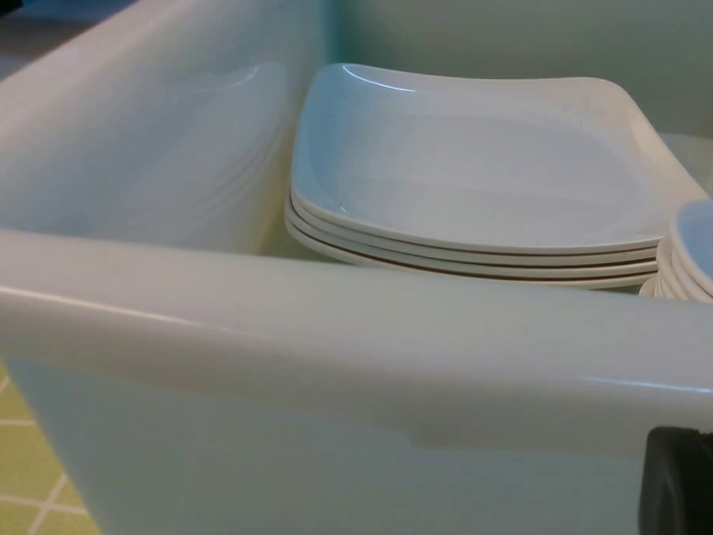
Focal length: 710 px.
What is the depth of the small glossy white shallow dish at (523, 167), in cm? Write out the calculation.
Actual size ≈ 23.9 cm
Edges: (295, 151), (688, 174)
Size in pixels = √((688 − 295)² + (174 − 151)²) = 394 px
Depth = focal length × actual size ÷ size in pixels = 710 × 23.9 ÷ 394 = 43.1 cm
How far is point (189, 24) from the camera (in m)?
0.30
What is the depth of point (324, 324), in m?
0.13
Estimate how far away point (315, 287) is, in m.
0.14
